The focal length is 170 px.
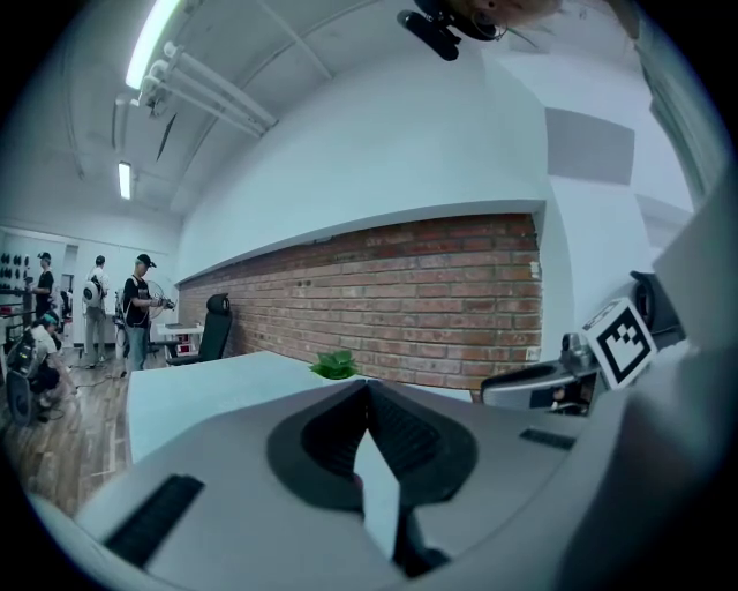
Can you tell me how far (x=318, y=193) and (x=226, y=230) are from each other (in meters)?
1.145

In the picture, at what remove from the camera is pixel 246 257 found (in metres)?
1.168

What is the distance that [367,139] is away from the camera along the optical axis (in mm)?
674

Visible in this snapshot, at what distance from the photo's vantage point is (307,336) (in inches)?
36.21

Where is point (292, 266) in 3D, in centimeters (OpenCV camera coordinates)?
(-47.4, -18.3, 101.3)

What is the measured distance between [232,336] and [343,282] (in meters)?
1.299

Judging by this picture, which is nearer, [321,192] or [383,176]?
[383,176]

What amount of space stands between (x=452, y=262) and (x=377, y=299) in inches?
13.66

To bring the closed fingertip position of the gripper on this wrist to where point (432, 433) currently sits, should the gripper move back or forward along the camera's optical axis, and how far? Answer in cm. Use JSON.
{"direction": "back", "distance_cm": 5.4}

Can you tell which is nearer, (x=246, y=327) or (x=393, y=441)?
(x=393, y=441)

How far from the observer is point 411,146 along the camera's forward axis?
0.580 meters

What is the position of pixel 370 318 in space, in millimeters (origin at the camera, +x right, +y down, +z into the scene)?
(6, 100, 769)

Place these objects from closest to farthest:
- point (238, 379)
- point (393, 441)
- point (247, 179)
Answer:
point (393, 441) → point (238, 379) → point (247, 179)

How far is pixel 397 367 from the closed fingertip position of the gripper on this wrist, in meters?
0.650

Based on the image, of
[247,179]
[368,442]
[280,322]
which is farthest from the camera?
[247,179]

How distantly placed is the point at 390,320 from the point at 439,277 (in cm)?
26.9

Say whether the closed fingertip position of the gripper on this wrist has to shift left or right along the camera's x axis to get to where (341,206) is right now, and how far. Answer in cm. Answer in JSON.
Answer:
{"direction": "left", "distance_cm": 12.7}

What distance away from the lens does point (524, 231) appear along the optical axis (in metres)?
0.517

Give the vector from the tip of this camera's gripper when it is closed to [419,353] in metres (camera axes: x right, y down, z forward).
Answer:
(0.193, 0.181, 0.557)

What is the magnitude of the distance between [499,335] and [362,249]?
2.235ft

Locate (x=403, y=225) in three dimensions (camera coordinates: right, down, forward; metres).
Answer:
(0.149, -0.310, 0.730)

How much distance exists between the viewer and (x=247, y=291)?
123.9cm

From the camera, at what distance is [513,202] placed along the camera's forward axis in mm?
441

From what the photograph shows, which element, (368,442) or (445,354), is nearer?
(368,442)

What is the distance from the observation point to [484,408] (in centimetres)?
6.6

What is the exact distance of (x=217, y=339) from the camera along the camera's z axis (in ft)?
3.541

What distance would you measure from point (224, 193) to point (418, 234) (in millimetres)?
2172
